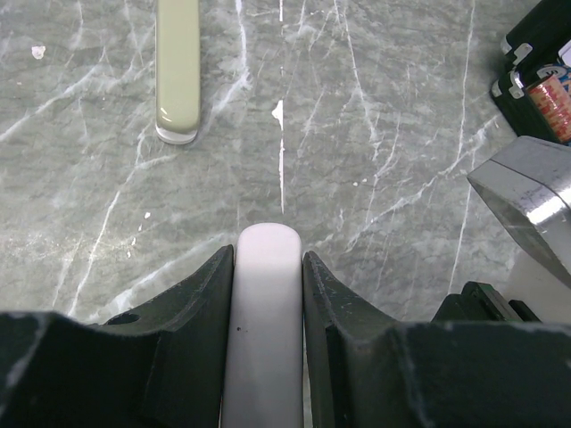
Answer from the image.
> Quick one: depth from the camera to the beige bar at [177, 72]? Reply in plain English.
It's roughly 22.7 centimeters from the lens.
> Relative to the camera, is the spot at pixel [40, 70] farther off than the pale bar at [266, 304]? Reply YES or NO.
YES
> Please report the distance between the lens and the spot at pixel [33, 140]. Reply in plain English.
It's roughly 22.8 centimeters from the lens.
